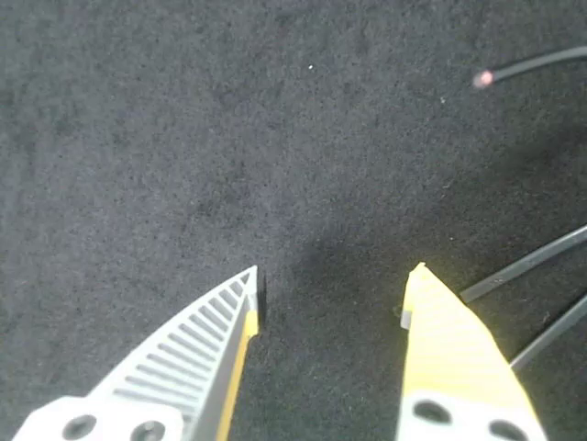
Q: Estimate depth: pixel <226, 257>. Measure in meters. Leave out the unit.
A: 0.151
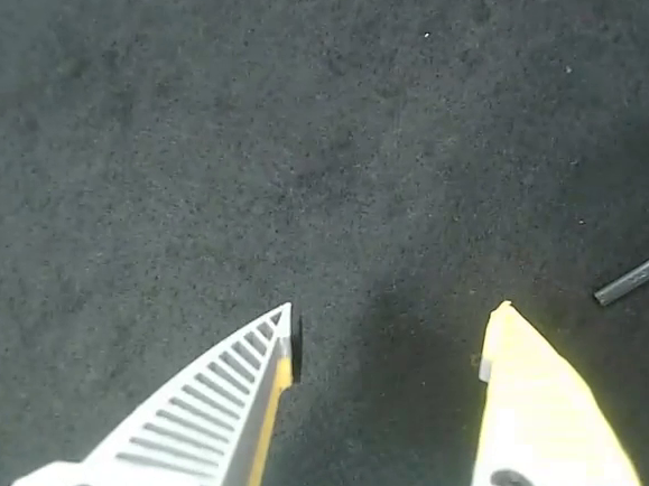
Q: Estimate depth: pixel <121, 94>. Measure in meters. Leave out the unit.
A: 0.170
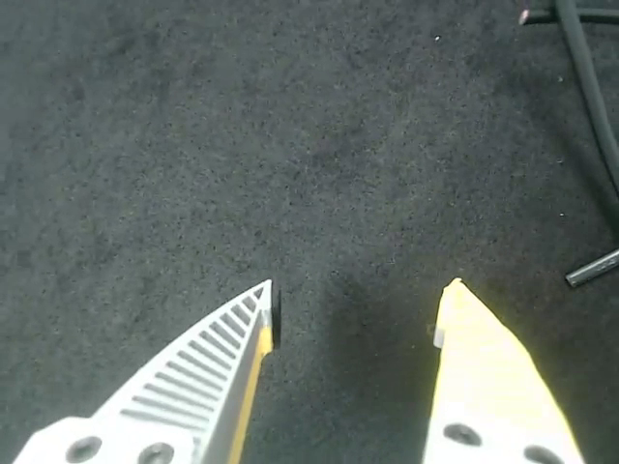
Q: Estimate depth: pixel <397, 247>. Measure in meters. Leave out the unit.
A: 0.160
